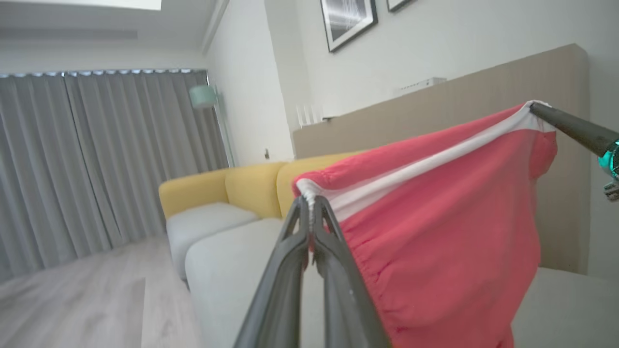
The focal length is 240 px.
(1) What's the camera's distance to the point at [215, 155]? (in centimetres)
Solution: Looks like 337.5 cm.
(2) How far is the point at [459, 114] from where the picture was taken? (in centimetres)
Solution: Around 84.5 cm.
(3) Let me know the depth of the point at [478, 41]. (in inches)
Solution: Its depth is about 37.5 in.
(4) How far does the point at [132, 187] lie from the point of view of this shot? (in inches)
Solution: I'd say 111.3 in.
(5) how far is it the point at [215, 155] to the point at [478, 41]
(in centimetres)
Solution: About 317.4 cm apart.
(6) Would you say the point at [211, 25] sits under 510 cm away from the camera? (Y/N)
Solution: Y.
